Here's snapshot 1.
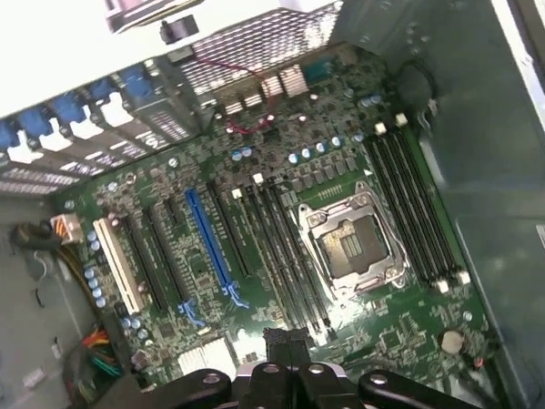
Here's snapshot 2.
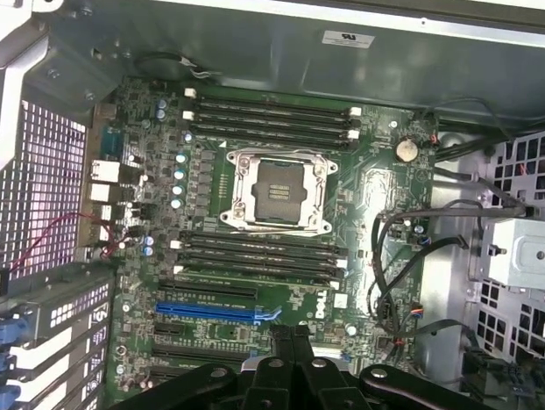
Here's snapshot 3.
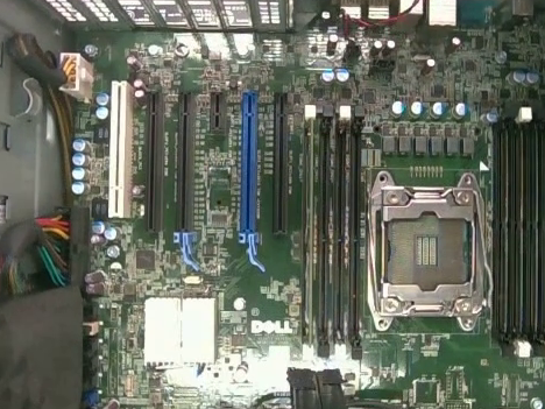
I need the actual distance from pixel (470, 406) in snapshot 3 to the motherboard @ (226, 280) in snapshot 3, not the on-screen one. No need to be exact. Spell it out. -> Seven inches.
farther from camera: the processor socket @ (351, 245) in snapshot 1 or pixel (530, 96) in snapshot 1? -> The processor socket @ (351, 245) in snapshot 1.
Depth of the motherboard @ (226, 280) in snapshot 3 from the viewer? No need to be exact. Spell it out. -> Twelve inches.
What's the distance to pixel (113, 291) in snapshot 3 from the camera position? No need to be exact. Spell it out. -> Twelve inches.
